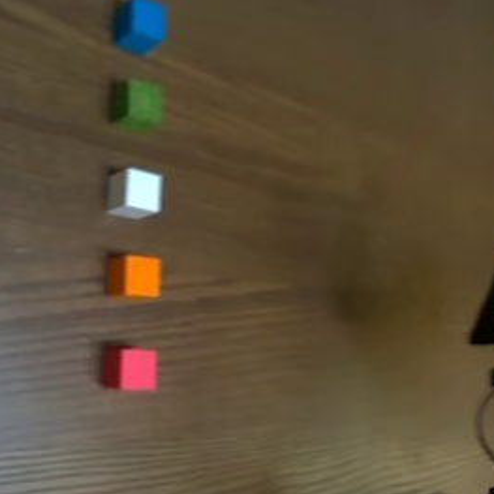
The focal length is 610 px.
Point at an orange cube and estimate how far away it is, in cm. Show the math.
Location: (136, 271)
Edges: (108, 277), (160, 277)
Span in pixels = 160 - 108 = 52 px
Physical span ~ 3.5 cm
Depth = focal length * physical span / span in pixels = 610 * 3.5 / 52 = 41.1 cm
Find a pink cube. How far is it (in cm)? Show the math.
Location: (130, 361)
Edges: (104, 368), (156, 368)
Span in pixels = 156 - 104 = 52 px
Physical span ~ 3.5 cm
Depth = focal length * physical span / span in pixels = 610 * 3.5 / 52 = 41.1 cm
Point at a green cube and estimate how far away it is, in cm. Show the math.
Location: (136, 94)
Edges: (137, 79), (137, 130)
Span in pixels = 130 - 79 = 51 px
Physical span ~ 3.4 cm
Depth = focal length * physical span / span in pixels = 610 * 3.4 / 51 = 40.7 cm
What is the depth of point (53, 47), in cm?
40.2
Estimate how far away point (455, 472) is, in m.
0.642
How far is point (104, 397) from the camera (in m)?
0.403
